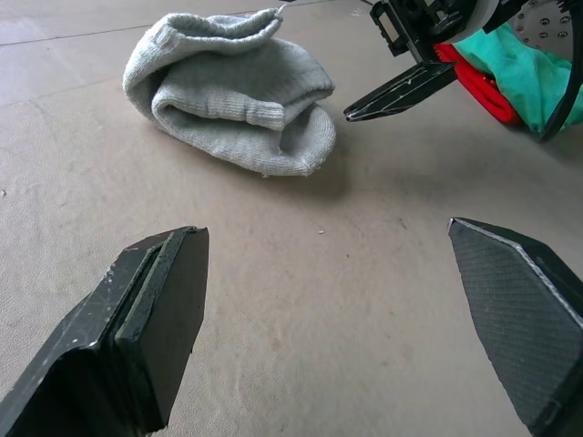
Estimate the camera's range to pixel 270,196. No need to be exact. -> about 21 cm
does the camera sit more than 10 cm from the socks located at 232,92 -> yes
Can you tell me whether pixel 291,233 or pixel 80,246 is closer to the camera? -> pixel 80,246
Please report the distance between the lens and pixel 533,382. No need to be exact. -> about 6 cm
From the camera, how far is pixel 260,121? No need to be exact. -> about 19 cm
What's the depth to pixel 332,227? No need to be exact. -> about 21 cm
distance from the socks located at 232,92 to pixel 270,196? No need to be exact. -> about 6 cm
